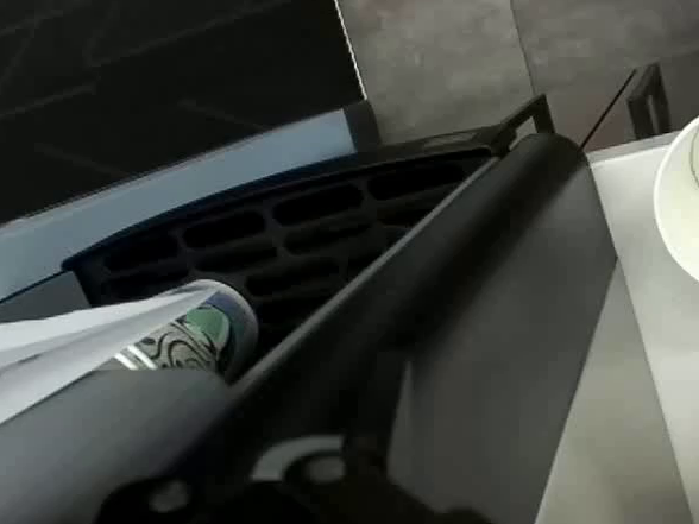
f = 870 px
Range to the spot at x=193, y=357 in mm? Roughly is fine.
About 471 millimeters.
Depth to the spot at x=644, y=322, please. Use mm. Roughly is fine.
About 500 millimeters.
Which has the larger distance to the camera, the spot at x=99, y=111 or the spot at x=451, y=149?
The spot at x=99, y=111.
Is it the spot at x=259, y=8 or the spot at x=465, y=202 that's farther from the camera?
The spot at x=259, y=8.
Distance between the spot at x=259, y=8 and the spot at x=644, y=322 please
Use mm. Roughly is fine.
About 1079 millimeters.
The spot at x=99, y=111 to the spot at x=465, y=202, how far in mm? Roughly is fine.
About 1353 millimeters.
